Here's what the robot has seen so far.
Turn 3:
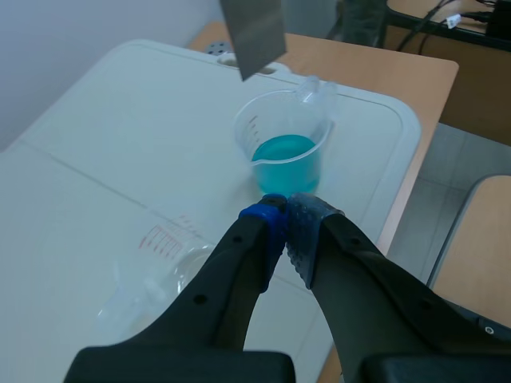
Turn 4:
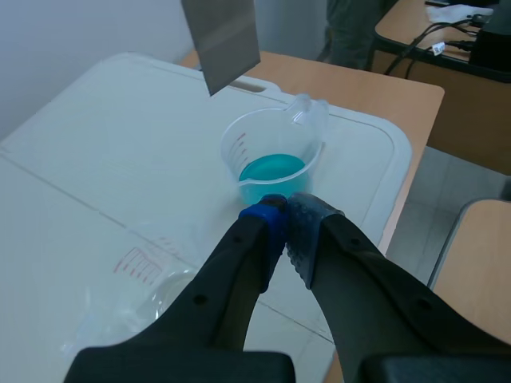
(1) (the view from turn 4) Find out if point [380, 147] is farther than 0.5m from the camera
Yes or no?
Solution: No
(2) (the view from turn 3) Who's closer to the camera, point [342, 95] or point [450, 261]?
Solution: Point [342, 95]
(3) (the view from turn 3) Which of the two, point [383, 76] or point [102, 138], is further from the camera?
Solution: Point [383, 76]
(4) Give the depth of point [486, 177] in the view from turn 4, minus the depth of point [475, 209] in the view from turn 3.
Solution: 0.573m
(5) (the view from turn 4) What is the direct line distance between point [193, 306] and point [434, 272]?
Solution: 0.559m
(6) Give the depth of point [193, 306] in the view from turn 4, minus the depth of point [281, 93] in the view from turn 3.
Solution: -0.265m
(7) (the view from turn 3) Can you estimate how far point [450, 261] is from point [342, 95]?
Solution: 0.323m
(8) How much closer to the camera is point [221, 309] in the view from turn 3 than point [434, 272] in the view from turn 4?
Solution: 0.455m
